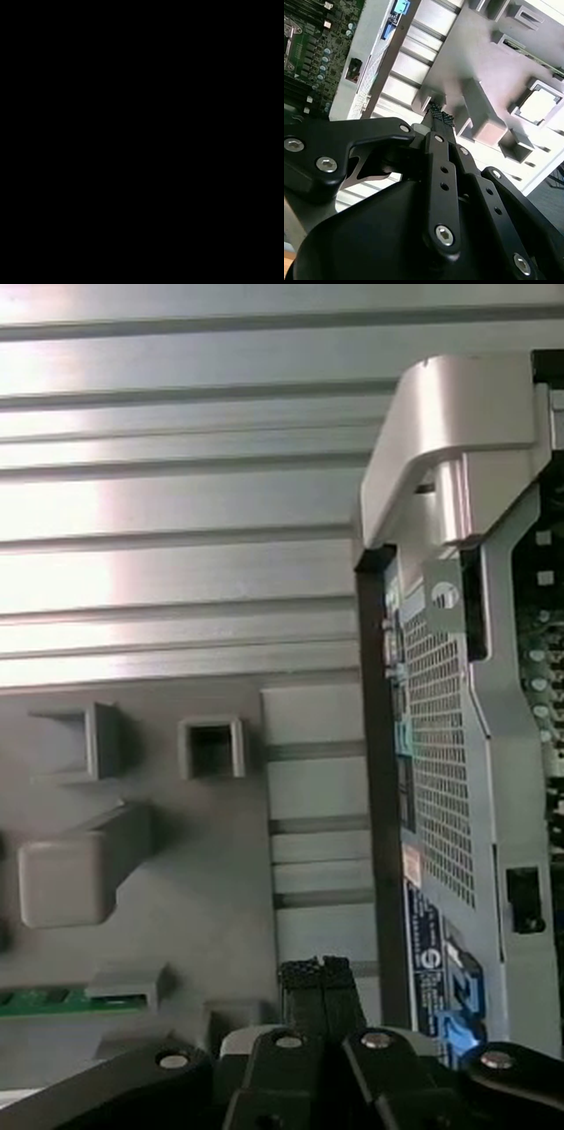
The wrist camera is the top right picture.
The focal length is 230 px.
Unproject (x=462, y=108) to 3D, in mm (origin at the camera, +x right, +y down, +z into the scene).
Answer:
(63, -52, 380)

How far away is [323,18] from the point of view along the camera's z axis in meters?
0.297

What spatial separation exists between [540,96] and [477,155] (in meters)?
0.150

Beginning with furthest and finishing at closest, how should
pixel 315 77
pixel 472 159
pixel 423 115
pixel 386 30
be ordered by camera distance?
pixel 423 115 > pixel 315 77 > pixel 386 30 > pixel 472 159

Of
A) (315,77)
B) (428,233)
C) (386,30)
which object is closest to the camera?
(428,233)

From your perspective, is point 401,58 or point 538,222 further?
point 401,58

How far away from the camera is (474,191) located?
0.095 m

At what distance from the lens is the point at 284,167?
0.067 meters

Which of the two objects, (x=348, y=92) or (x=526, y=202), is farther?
(x=348, y=92)

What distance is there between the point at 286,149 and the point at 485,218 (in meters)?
0.070

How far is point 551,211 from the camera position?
170.5 cm

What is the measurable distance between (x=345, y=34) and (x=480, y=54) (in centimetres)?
19.0

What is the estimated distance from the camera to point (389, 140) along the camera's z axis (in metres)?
0.103

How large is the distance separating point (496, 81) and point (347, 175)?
31.4cm

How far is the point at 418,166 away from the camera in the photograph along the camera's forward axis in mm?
109

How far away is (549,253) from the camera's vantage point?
8.2cm

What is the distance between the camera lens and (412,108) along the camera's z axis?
383 millimetres

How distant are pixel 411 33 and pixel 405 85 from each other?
3.11 inches

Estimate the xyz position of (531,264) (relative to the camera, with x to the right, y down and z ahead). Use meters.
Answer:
(0.031, 0.036, 0.068)

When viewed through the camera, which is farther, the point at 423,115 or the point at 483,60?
the point at 423,115

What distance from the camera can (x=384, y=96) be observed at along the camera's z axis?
377 millimetres

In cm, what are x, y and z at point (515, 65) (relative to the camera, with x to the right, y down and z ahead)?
(13.4, -11.0, 34.3)
